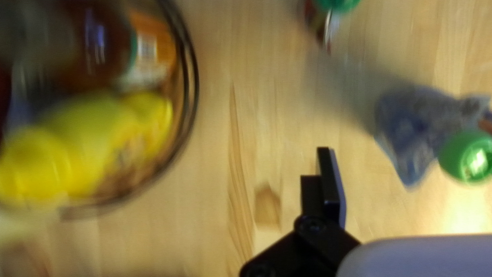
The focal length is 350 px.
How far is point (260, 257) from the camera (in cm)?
10.2
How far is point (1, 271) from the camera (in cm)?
39.1
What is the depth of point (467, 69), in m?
0.335
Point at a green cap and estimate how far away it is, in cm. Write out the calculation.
Location: (469, 156)
Edge pixels: (459, 132), (481, 181)
Apparent size = √((481 − 459)² + (181 − 132)²) = 54 px
True size ≈ 3.2 cm
Depth = focal length × true size / apparent size = 350 × 3.2 / 54 = 20.7 cm
